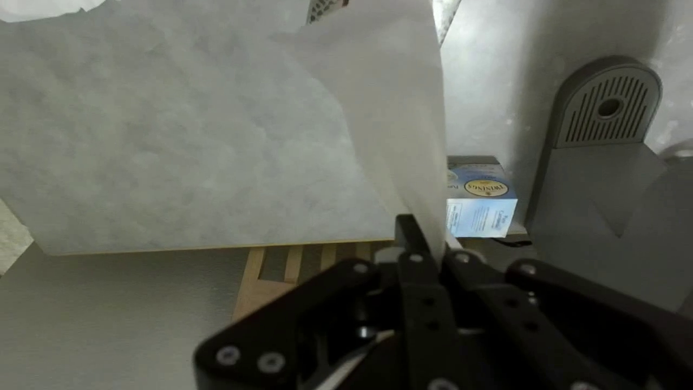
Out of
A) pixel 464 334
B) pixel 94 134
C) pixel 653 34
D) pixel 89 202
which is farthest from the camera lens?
pixel 89 202

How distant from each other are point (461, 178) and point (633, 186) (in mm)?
184

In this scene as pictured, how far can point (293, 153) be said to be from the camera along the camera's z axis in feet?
1.85

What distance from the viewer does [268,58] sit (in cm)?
48.0

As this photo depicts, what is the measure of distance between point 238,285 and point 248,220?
17.9cm

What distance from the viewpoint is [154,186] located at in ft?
2.03

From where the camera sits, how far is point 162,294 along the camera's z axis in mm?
784

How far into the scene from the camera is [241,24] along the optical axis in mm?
457

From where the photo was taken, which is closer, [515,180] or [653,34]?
[653,34]

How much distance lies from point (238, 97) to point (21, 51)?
0.27m

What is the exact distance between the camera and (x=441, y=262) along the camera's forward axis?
0.13 meters

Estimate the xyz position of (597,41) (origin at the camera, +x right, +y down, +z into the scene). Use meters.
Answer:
(0.281, -0.174, 0.444)

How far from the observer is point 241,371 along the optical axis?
0.08 metres

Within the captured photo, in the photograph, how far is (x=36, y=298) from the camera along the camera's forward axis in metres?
0.84

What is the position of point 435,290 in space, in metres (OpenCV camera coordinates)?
(0.023, 0.024, 0.102)

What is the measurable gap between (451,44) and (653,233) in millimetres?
275

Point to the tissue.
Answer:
(401, 108)

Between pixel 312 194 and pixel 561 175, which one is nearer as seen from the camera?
pixel 561 175
